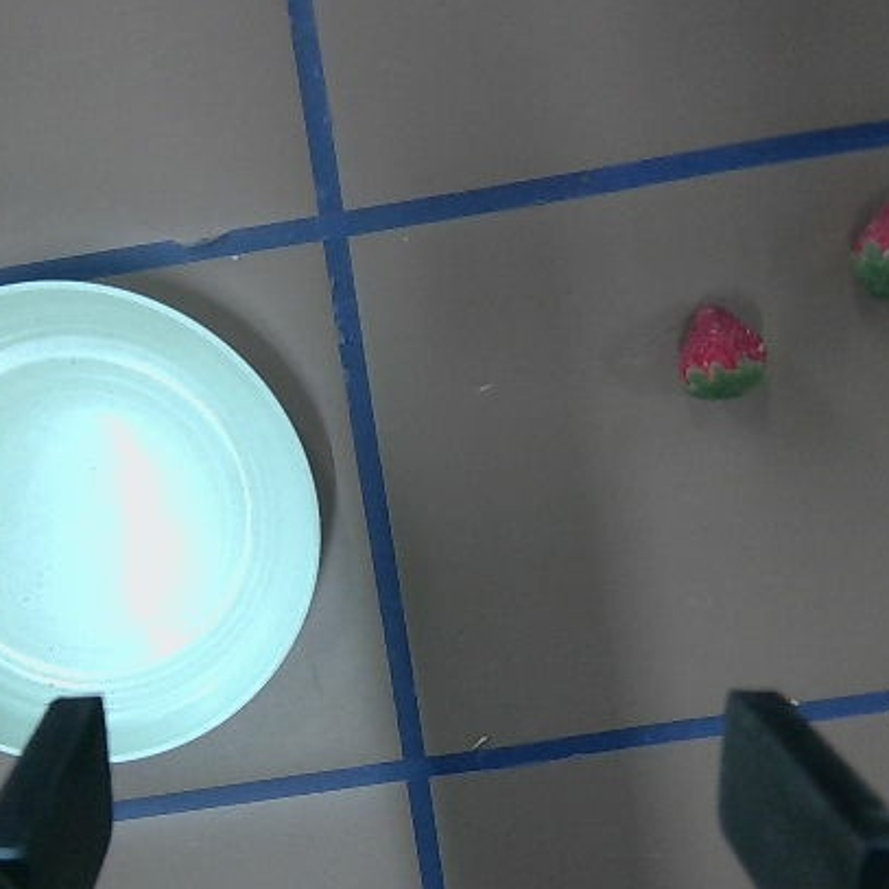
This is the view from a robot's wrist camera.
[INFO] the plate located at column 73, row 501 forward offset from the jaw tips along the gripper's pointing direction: 26 centimetres
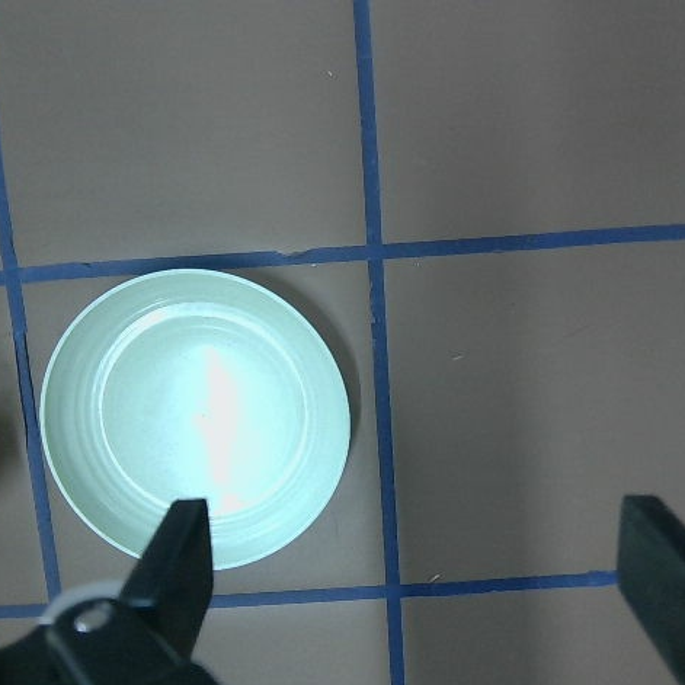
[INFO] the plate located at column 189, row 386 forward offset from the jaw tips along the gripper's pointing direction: 29 centimetres
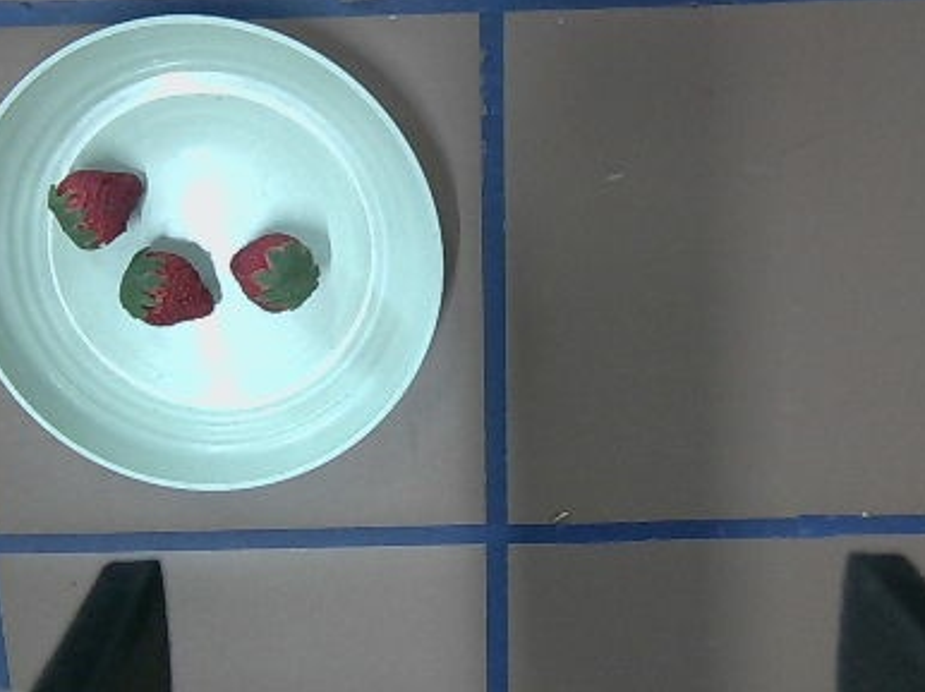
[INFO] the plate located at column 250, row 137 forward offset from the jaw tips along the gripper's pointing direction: 32 centimetres
